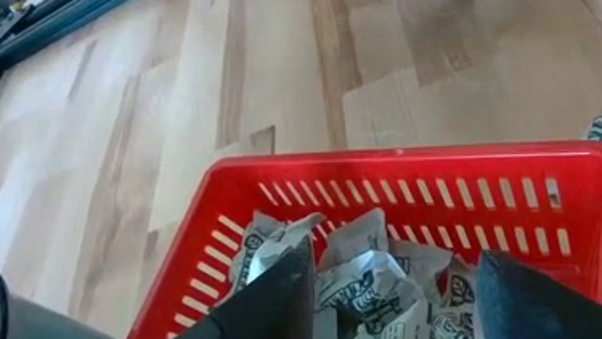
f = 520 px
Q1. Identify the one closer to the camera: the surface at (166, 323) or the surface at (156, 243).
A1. surface at (166, 323)

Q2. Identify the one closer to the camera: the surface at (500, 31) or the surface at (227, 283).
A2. surface at (227, 283)

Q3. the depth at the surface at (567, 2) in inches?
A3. 9.9

